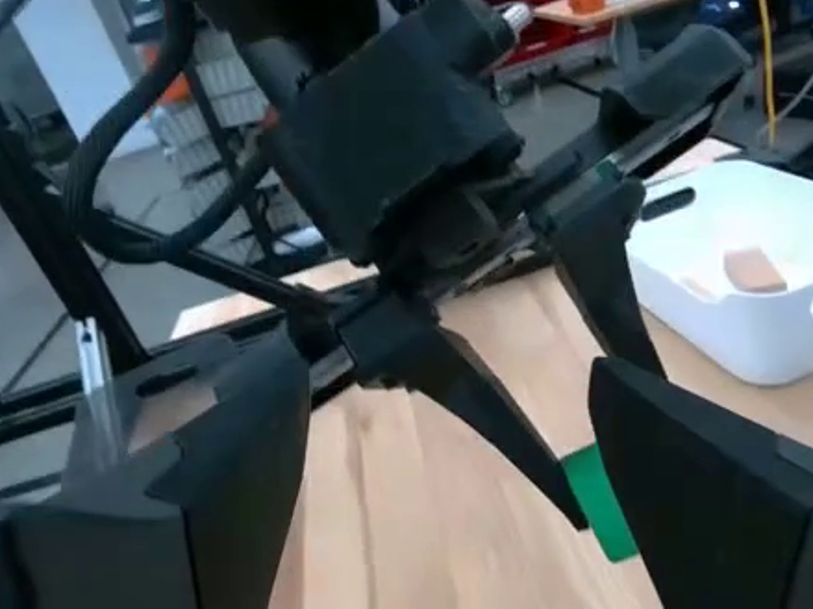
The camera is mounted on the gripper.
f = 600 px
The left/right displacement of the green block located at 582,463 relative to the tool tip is 43 mm to the right.
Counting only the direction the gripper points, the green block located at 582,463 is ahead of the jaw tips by 43 mm.
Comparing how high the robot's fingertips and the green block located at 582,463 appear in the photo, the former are higher.
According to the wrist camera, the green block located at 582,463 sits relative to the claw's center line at 52 mm down.
